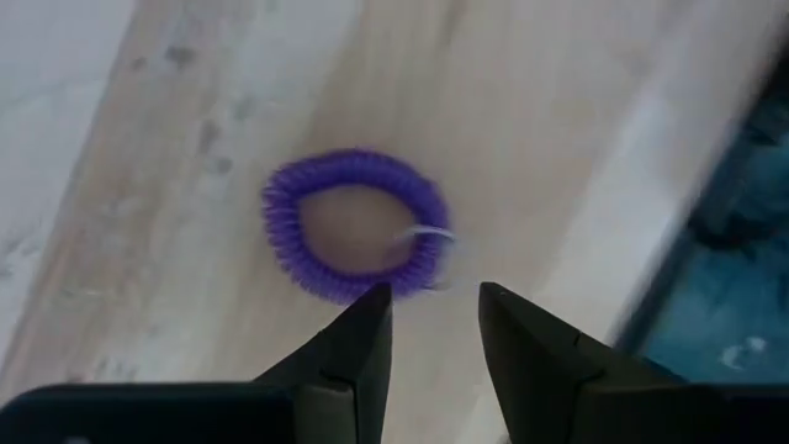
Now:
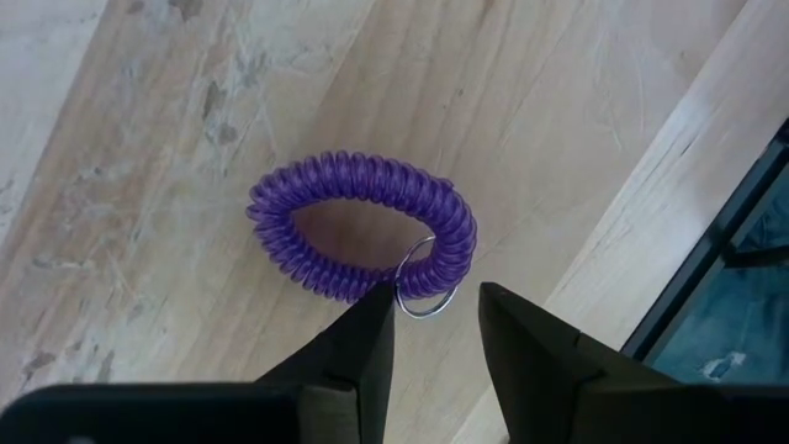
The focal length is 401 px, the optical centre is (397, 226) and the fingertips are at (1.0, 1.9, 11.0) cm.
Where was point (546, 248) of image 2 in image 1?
[529, 241]
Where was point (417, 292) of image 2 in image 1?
[410, 288]
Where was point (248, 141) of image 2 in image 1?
[243, 169]
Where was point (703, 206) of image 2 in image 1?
[673, 193]
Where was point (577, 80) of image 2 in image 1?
[539, 85]
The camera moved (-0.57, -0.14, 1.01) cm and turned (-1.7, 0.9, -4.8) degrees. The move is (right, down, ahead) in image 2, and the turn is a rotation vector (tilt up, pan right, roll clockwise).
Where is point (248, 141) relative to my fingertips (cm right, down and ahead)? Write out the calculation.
In image 1: (243, 169)
Lens distortion: small
Corrected for the turn = (243, 169) rotated by (1.7, -0.9, 4.8) degrees = (241, 143)
Disparity in x = 241 - 248 = -7 px, too small to triangulate
Estimated depth ≈ 9.5 cm
Right of the camera = (x - centre x) * depth / focal length = (248 - 397) * 9.5 / 401 = -3.5 cm
Down from the camera = (y - centre y) * depth / focal length = (141 - 226) * 9.5 / 401 = -2.0 cm
Offset = (right, down, depth) - fingertips = (-3.5, -2.0, 9.5) - (1.0, 1.9, 11.0) = (-4.5, -3.9, -1.5) cm
Is that point where the fingertips would close? no
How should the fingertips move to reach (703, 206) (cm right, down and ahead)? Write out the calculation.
In image 1: (673, 193)
Lens distortion: small
Corrected for the turn = (673, 193) rotated by (1.7, -0.9, 4.8) degrees = (667, 204)
Disparity in x = 667 - 703 = -36 px
Pixels from centre = 667 - 397 = 270 px
Depth = (focal length * move right - pixels from centre * move ahead) / disparity = (401 * (-0.57) - 270 * 1.01) / (-36) = (-228.57 - 272.7) / (-36) = -501.27 / (-36) = 13.9 cm
Right of the camera = (x - centre x) * depth / focal length = (703 - 397) * 13.9 / 401 = 10.6 cm
Down from the camera = (y - centre y) * depth / focal length = (206 - 226) * 13.9 / 401 = -0.7 cm
Offset = (right, down, depth) - fingertips = (10.6, -0.7, 13.9) - (1.0, 1.9, 11.0) = (9.6, -2.6, 2.9) cm
Is that point where the fingertips would close? no
